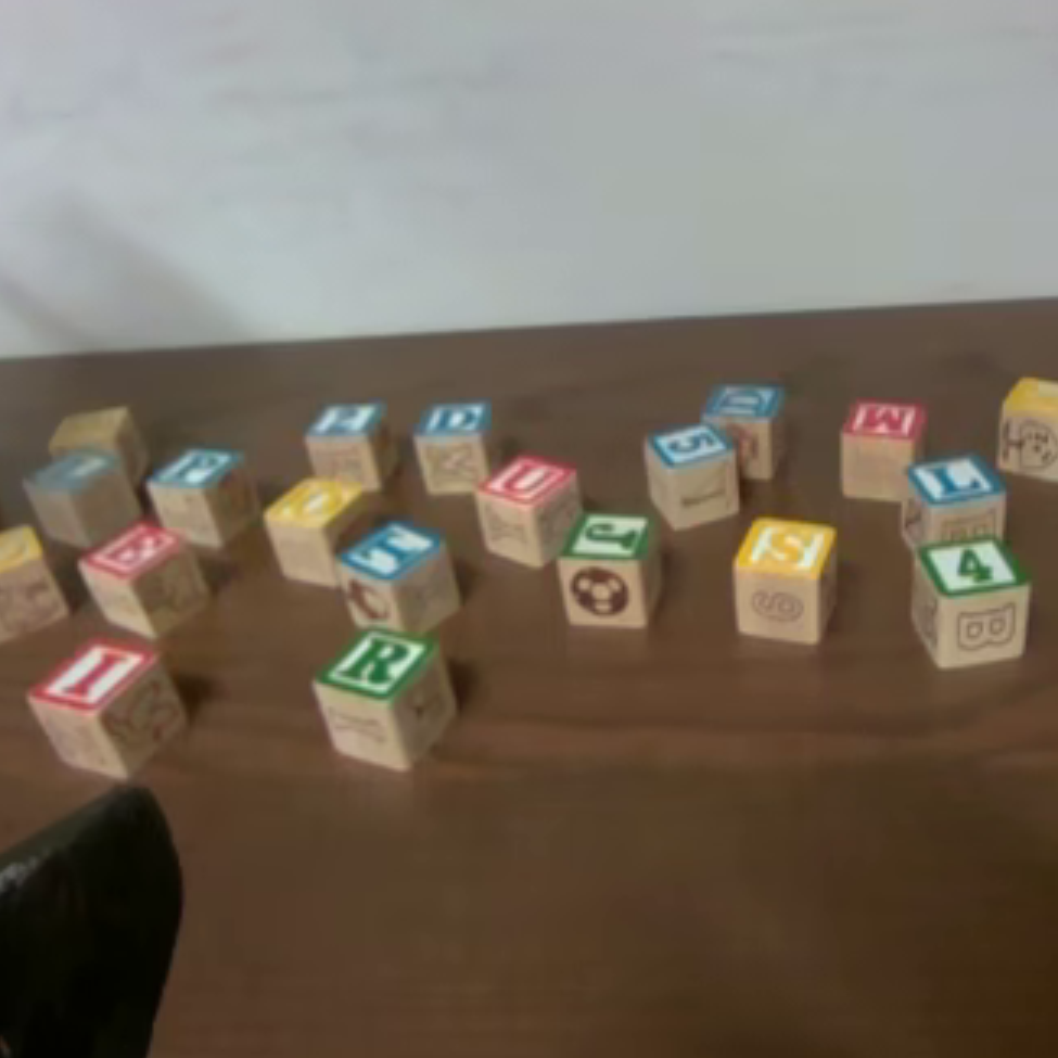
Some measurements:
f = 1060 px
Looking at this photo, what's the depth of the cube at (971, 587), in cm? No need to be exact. 34 centimetres.
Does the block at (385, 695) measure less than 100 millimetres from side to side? Yes.
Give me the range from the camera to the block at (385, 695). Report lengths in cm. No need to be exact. 32 centimetres.
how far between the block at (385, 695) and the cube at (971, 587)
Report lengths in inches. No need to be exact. 7 inches.
